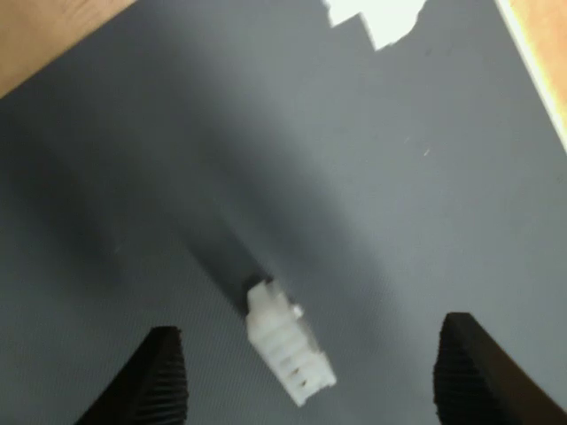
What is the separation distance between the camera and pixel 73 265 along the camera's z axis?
0.15 metres

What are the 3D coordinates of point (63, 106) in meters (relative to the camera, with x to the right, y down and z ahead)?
(-0.056, -0.027, 0.137)

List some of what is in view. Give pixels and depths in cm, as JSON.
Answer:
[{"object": "white terminal", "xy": [288, 352], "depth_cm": 14.4}]

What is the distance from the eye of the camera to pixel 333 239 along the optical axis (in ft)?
0.51

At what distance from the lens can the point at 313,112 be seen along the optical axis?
14.5 centimetres

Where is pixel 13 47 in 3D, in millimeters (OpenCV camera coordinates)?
(-66, -40, 132)

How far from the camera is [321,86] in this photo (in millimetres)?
144

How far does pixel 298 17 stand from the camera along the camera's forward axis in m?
0.14

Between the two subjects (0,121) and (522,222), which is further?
(522,222)

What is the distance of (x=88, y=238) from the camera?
0.480 feet

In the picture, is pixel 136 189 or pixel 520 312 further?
pixel 520 312

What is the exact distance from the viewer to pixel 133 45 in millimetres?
135

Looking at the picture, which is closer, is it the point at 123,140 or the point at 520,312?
the point at 123,140

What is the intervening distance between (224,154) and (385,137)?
0.147 feet

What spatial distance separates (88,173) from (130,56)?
0.03 m

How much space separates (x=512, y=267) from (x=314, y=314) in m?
0.06

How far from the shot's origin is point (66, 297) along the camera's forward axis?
0.15 metres

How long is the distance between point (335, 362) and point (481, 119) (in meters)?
0.08
